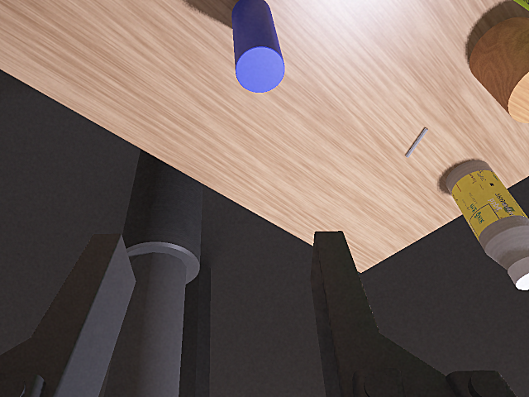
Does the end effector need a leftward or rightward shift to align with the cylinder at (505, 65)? right
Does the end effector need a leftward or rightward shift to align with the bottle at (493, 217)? right
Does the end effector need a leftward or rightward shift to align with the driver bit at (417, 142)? right
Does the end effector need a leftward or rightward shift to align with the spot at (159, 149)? left
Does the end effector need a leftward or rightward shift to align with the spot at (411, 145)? right
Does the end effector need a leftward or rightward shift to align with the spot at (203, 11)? left
